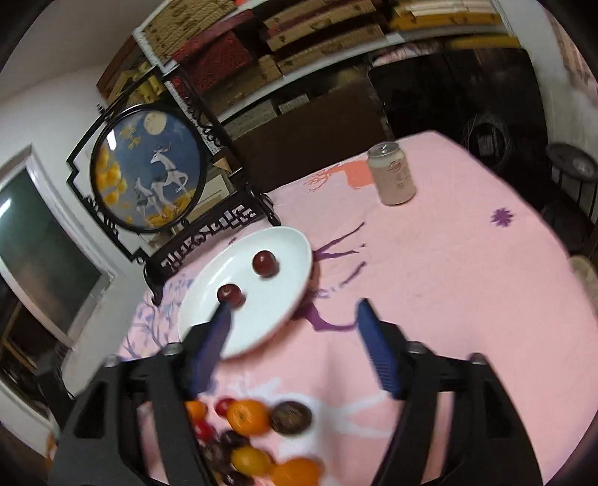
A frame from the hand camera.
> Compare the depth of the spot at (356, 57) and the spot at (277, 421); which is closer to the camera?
spot at (277, 421)
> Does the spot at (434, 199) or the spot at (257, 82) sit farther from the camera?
spot at (257, 82)
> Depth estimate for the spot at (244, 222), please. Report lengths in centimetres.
54.9
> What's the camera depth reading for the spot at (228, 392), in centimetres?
23.7
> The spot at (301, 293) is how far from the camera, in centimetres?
26.4
